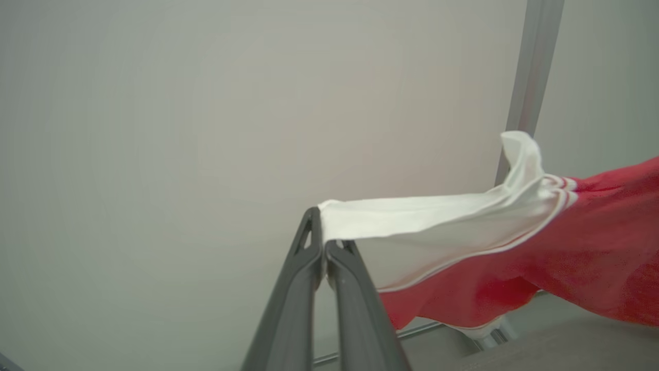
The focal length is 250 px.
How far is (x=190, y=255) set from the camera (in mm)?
380

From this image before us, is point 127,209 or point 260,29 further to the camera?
point 127,209

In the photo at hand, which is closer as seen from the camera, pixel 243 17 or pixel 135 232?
pixel 243 17

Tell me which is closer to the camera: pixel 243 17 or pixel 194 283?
pixel 243 17

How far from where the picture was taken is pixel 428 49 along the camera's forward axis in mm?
324

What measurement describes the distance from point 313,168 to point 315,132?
52mm

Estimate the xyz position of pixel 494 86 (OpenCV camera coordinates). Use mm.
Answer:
(241, -138, 363)

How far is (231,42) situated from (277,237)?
0.889ft

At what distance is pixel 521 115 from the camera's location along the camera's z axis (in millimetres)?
394

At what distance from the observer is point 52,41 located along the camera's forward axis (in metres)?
0.242

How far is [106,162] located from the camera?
0.993 ft

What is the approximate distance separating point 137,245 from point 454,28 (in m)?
0.521

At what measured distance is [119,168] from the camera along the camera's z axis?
30.9 centimetres

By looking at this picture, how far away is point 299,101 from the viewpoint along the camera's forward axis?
31.9 centimetres

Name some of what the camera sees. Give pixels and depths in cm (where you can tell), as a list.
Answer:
- metal post [530, 77]: 37.1 cm
- garment [591, 247]

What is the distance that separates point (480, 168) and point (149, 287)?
56.3 centimetres

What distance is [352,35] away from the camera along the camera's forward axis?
300 mm

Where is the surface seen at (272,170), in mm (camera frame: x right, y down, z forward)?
(-78, -14, 350)
